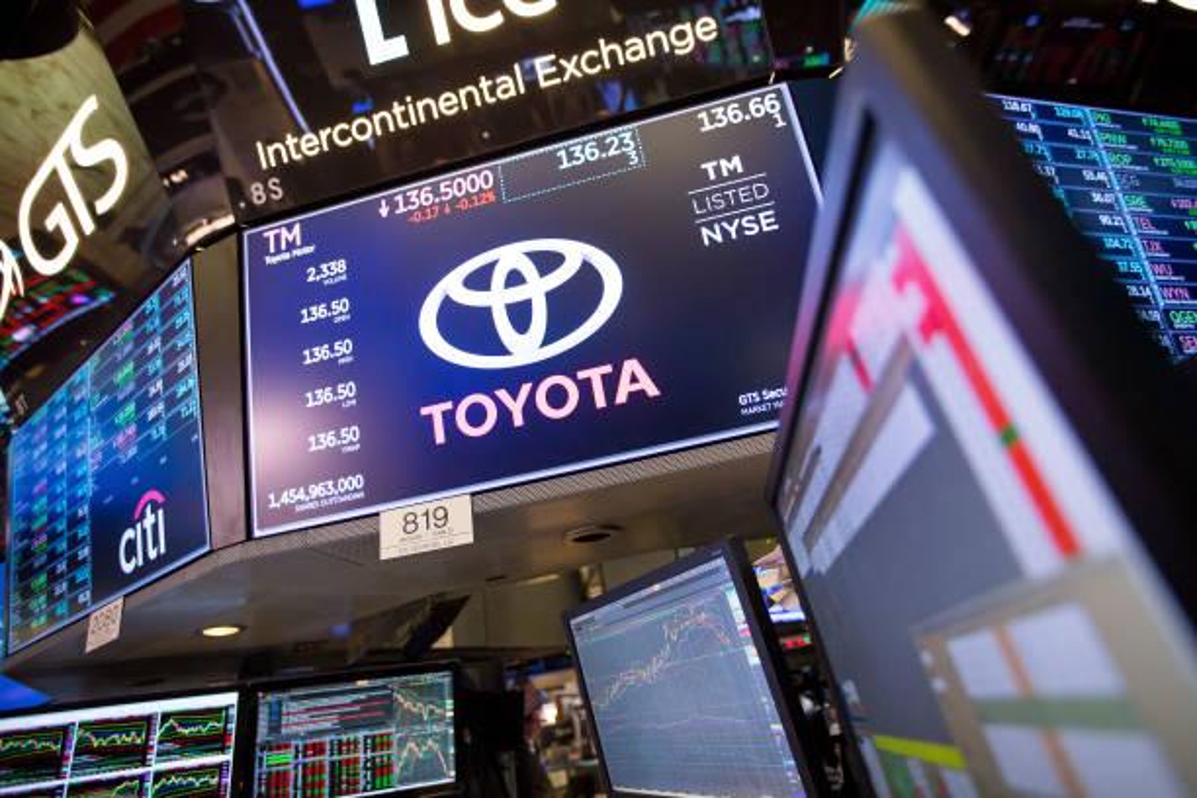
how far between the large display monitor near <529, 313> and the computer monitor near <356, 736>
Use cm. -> Approximately 112 centimeters.
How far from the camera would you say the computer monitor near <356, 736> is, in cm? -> It's about 225 centimeters away.
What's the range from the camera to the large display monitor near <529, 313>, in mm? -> 1794 millimeters from the camera.
